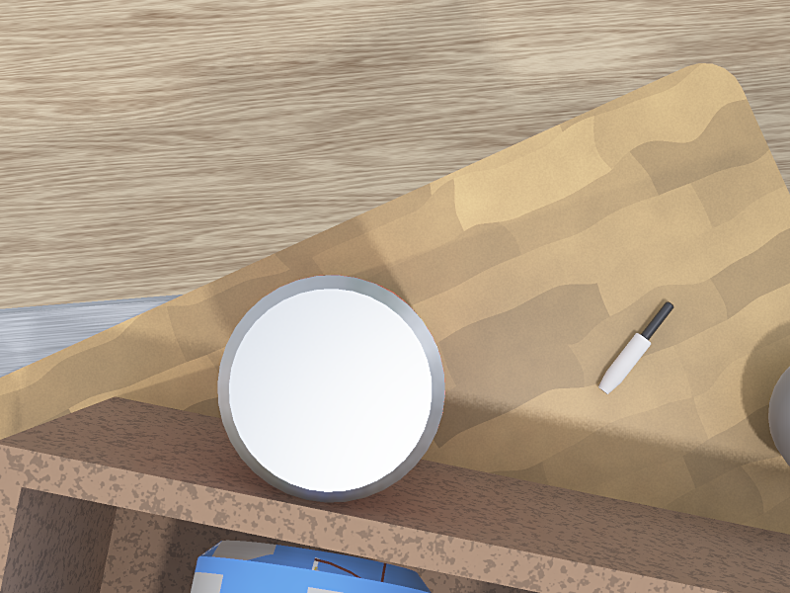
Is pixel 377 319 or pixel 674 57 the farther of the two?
pixel 674 57

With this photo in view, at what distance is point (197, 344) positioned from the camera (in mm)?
394

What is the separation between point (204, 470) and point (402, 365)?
73mm

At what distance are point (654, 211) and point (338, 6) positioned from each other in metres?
0.753

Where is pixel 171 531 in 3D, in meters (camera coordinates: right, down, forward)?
(-0.092, 0.096, 0.391)

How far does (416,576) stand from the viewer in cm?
30.0

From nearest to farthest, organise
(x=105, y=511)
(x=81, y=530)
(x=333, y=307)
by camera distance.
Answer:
(x=333, y=307)
(x=81, y=530)
(x=105, y=511)

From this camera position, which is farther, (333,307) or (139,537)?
(139,537)

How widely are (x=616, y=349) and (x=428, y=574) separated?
4.76 inches

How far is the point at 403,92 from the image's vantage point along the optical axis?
1.068 metres

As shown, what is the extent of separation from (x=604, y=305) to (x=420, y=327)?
14.4cm

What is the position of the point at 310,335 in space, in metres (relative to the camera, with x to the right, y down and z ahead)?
(-0.024, 0.011, 0.272)

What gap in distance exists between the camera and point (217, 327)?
1.293 feet

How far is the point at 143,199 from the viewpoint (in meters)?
1.068

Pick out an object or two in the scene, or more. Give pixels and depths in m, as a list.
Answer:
- can [331, 388]: 0.272 m

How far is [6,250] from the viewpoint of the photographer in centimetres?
106.9

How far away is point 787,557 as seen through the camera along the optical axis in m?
0.344

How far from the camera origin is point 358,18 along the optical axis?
106.7 centimetres
